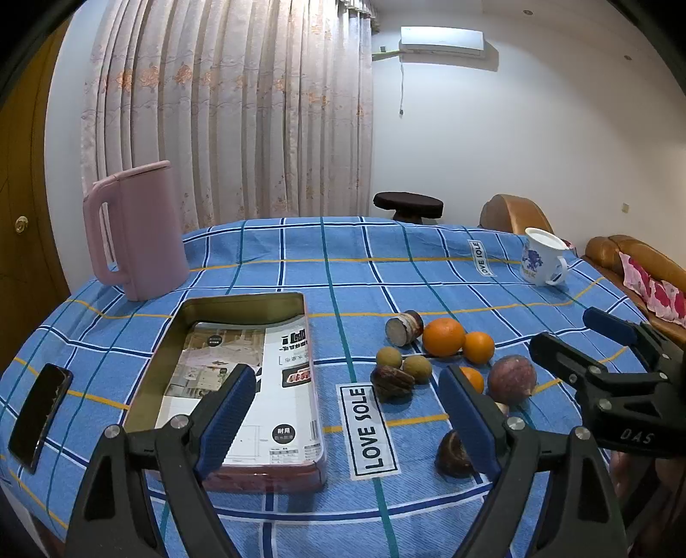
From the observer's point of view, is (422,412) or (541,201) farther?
(541,201)

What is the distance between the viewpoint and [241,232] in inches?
18.54

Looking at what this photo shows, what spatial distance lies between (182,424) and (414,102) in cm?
285.4

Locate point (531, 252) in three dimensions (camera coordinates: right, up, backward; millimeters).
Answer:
(370, 87, -426)

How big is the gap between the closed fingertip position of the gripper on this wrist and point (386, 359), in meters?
0.13

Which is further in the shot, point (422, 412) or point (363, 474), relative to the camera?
point (422, 412)

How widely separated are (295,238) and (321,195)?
5.160ft

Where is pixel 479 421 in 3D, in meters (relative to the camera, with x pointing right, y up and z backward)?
(0.045, -0.042, -0.073)

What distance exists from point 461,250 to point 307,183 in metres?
1.48

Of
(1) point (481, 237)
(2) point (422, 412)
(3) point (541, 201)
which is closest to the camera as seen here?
(2) point (422, 412)

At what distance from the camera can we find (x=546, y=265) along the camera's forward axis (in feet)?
1.34

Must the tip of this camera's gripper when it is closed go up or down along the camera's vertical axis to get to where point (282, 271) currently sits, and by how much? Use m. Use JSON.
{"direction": "up", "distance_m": 0.075}

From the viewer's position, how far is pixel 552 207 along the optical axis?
1.91 meters

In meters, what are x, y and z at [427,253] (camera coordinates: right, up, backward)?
(0.157, 0.080, -0.482)

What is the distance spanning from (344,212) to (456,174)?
1.19 metres

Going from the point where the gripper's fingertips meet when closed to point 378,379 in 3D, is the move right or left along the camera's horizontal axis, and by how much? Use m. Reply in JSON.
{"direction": "right", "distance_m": 0.028}

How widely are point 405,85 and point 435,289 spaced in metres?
2.63

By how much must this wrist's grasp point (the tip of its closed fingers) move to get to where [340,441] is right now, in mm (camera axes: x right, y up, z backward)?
(-4, -80, -55)

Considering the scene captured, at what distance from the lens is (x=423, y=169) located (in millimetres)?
2346

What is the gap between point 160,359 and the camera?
0.662 ft

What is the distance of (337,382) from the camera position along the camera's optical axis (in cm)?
24.1

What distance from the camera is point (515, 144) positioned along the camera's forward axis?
1810 millimetres

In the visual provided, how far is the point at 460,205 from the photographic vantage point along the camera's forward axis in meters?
2.36

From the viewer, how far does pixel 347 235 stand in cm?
48.5

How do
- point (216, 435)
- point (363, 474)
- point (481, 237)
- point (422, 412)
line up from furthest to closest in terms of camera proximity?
point (481, 237) → point (422, 412) → point (363, 474) → point (216, 435)

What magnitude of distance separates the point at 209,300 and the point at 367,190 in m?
2.48

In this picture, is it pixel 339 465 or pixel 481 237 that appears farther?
pixel 481 237
